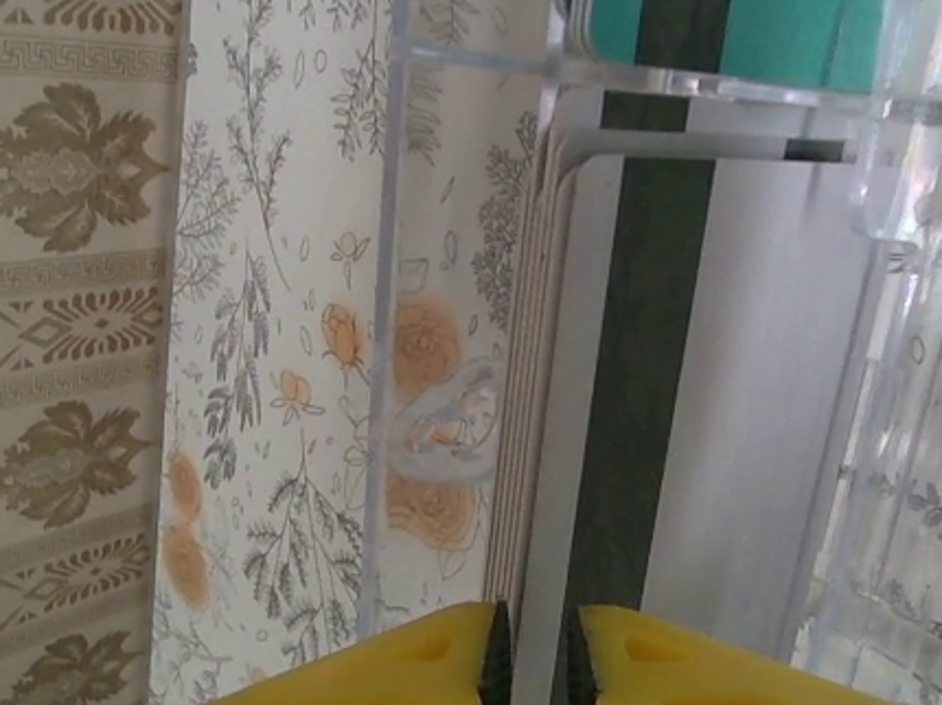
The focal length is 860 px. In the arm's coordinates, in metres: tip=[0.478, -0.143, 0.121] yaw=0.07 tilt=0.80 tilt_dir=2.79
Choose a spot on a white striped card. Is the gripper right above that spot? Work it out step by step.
White striped card: at (724, 441)
Spot straight below the gripper: (623, 595)
Gap right in the image ≈ -0.003 m
Gap up in the image ≈ 0.012 m
Image right, in the arm's axes = (cos(yaw), sin(yaw)) = (cos(0.07), sin(0.07)) = (0.998, 0.070)
Image up, in the arm's axes = (-sin(yaw), cos(yaw)) = (-0.070, 0.998)
Move = gap right * image right + gap up * image up = -0.003 * (0.998, 0.070) + 0.012 * (-0.070, 0.998) = (-0.004, 0.012) m
Target = tip + move = (0.478, -0.143) + (-0.004, 0.012) = (0.474, -0.131) m
Distance to move = sqrt((-0.004)^2 + 0.012^2) = 0.013 m
Lined up (within 0.02 m)? 0.013 < 0.02, so yes
